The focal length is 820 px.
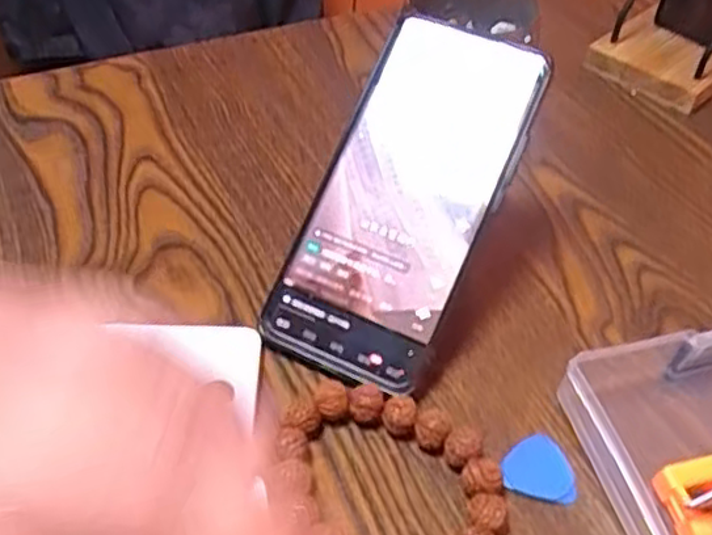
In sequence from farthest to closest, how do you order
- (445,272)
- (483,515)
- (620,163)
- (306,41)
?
(306,41) → (620,163) → (445,272) → (483,515)

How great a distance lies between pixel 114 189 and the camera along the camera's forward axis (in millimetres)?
444

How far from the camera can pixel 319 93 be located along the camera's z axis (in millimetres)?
510

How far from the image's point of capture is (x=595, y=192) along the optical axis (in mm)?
461

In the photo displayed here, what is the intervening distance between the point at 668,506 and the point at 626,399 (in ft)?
0.17

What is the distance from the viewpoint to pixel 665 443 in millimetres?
338

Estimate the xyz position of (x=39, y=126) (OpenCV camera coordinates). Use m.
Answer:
(-0.184, -0.082, 0.471)

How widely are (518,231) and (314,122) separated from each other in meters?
0.15

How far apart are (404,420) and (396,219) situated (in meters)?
0.09

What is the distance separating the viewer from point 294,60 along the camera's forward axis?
0.53 meters

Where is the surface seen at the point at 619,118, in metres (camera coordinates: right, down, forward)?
(0.166, -0.094, 0.515)

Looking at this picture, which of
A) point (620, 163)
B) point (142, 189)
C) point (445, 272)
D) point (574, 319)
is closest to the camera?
point (445, 272)

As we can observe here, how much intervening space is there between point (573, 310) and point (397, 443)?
117 millimetres

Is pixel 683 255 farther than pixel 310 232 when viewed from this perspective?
Yes

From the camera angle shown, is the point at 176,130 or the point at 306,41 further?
the point at 306,41

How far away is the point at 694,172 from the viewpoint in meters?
0.48

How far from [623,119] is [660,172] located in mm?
51

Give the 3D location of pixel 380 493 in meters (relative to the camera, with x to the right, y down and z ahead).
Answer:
(0.009, 0.086, 0.314)

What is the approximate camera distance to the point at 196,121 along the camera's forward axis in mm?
481

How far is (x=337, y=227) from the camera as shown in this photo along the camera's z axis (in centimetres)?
36.1

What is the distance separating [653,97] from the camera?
522mm

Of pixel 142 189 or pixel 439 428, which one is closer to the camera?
pixel 439 428

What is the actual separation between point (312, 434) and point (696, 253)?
0.23 m
